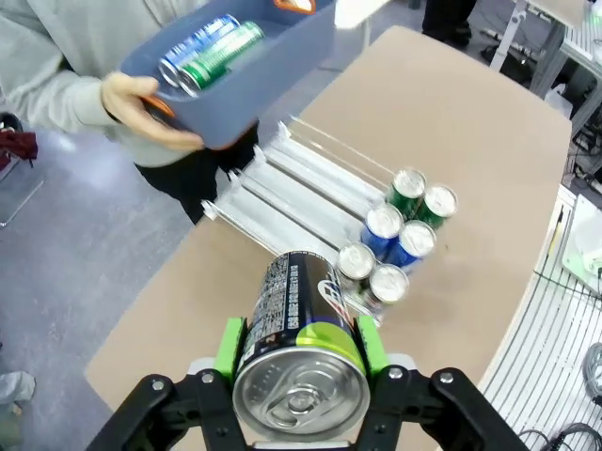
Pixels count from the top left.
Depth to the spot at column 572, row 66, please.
1521 mm
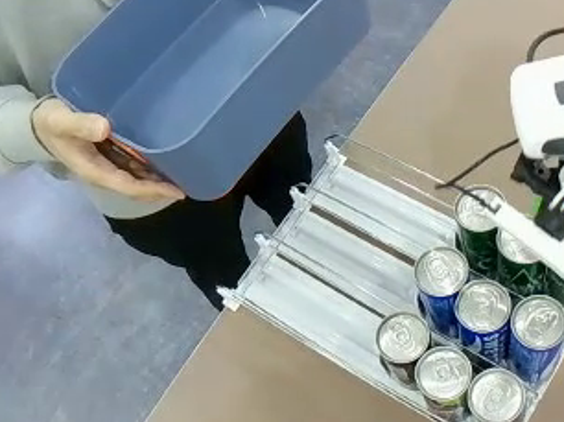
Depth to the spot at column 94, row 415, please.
1768 mm
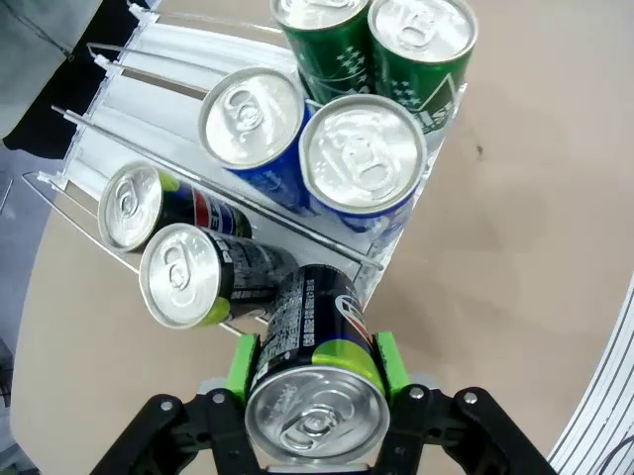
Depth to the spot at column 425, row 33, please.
141 mm
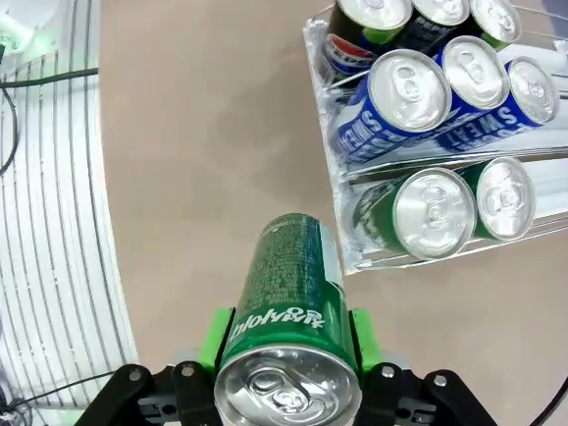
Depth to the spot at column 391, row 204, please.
189 mm
